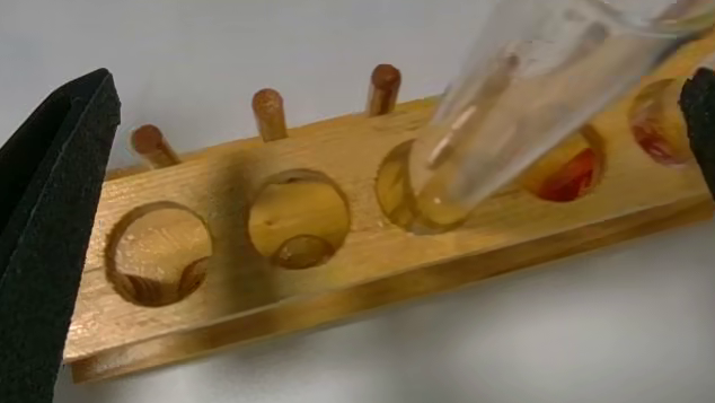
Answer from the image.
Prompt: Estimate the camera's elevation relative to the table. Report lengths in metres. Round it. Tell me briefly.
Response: The camera is at 0.24 meters.

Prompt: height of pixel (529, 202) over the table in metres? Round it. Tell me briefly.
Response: It's 0.09 meters up.

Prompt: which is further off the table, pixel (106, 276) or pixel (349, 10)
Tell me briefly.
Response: Pixel (106, 276) is higher.

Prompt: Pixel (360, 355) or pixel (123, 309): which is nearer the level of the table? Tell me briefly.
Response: Pixel (360, 355) is lower.

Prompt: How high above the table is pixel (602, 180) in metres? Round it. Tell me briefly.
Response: Its height is 0.09 meters.

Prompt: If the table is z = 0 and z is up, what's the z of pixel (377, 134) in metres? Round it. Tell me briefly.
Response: Its height is 0.09 meters.

